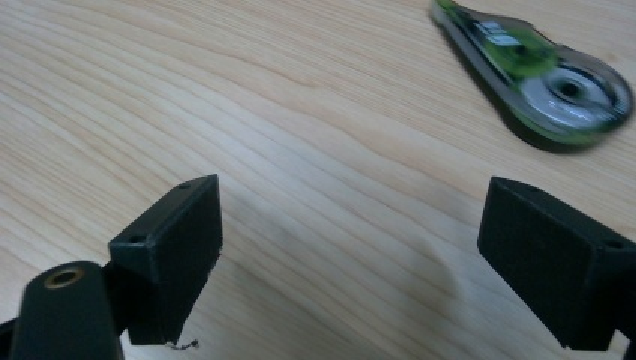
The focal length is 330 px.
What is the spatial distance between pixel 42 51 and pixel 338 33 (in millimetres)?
145

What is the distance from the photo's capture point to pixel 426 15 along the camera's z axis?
17.6cm

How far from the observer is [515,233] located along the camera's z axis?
80 mm

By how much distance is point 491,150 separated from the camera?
0.444 feet

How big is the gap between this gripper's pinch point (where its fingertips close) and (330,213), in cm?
1.1

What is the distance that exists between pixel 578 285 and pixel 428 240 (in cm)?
5.4

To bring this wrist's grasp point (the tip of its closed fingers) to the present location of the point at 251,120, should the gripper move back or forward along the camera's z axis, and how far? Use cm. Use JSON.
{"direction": "forward", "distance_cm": 2.7}

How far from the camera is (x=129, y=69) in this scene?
152mm

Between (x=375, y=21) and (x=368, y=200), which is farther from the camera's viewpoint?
(x=375, y=21)

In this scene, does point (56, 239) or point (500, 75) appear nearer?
point (56, 239)

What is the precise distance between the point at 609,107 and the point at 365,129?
97 millimetres

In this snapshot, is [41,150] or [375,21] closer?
[41,150]

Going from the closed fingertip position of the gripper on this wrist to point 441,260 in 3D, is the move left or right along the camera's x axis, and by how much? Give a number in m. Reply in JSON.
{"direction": "right", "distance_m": 0.035}

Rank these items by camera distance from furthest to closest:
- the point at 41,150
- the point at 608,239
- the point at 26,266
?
the point at 41,150
the point at 26,266
the point at 608,239

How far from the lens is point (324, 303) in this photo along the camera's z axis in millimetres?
106

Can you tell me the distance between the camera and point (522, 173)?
0.428 ft

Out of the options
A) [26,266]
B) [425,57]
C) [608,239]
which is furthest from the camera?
[425,57]

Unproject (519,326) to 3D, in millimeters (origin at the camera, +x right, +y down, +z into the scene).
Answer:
(65, 48, 105)

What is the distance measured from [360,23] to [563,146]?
0.367 feet

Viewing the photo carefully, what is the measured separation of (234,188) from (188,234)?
51 millimetres

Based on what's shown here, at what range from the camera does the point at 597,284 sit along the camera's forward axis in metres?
0.062

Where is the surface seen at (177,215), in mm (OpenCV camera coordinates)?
(-31, 8, 71)

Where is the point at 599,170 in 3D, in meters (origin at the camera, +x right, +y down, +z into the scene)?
(0.115, -0.004, 0.132)

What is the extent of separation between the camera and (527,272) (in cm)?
7.7

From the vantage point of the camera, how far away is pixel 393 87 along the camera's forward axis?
0.150 metres

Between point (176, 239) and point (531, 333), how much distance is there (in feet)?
0.362

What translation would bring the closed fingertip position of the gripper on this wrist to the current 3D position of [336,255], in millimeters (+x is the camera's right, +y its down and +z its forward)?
(-2, 20, 1)
